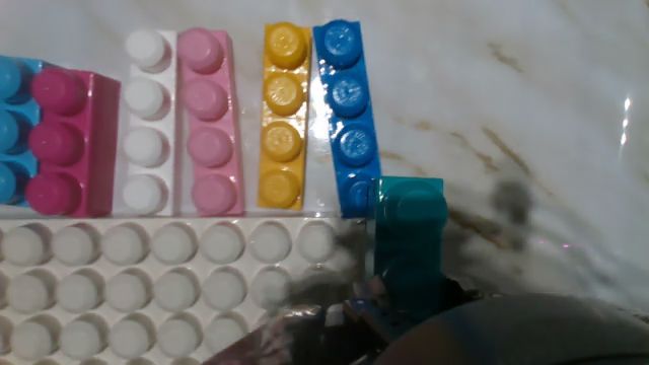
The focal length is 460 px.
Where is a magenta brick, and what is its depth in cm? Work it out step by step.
Pixel: (62, 142)
Edge pixels: (68, 215), (76, 71)
Size in the image = sqrt((76 - 68)**2 + (215 - 71)**2) = 144 px
Actual size ~ 9.0 cm
Distance = focal length * actual size / size in the image = 460 * 9.0 / 144 = 28.8 cm
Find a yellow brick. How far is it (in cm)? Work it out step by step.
Pixel: (282, 115)
Edge pixels: (280, 207), (288, 23)
Size in the image = sqrt((288 - 280)**2 + (207 - 23)**2) = 184 px
Actual size ~ 11.9 cm
Distance = focal length * actual size / size in the image = 460 * 11.9 / 184 = 29.8 cm
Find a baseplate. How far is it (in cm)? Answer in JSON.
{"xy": [152, 294], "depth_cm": 31.2}
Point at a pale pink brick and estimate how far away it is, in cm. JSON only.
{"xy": [208, 124], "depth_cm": 31.3}
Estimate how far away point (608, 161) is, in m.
0.341
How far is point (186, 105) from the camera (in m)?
0.298
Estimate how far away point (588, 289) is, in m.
0.346
